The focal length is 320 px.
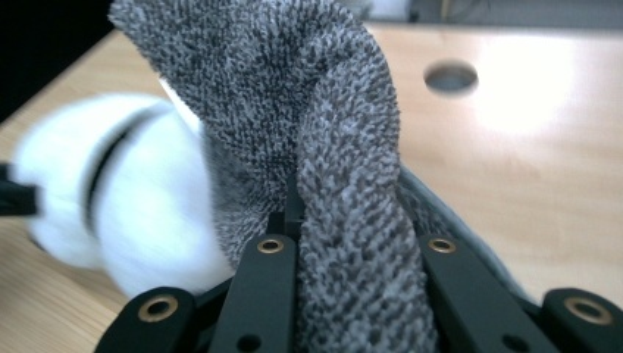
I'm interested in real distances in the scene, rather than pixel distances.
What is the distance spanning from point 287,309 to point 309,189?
0.03 meters

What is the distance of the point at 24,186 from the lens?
202 millimetres

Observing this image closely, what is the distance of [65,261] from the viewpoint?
230 mm

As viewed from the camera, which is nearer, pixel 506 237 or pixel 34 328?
pixel 506 237

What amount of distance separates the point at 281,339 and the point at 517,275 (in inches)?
8.22

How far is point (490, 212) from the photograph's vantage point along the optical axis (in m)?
0.23

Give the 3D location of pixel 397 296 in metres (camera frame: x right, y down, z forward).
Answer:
(0.017, 0.023, 0.061)

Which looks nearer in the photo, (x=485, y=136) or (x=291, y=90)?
(x=291, y=90)

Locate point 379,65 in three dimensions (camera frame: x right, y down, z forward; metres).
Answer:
(0.020, -0.032, 0.093)

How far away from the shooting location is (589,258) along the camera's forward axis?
20.0cm

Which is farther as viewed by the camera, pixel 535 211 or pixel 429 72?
pixel 429 72

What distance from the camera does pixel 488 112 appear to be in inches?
11.17

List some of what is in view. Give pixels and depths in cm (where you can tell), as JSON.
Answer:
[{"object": "blurred panda", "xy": [110, 193]}, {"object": "cloth", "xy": [316, 111], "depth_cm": 9.1}]

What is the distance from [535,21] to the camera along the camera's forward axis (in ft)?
4.22

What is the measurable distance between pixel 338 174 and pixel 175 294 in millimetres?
44

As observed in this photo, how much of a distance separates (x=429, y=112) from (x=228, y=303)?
0.28 meters

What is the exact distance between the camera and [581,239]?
0.21 meters

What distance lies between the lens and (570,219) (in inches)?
8.49
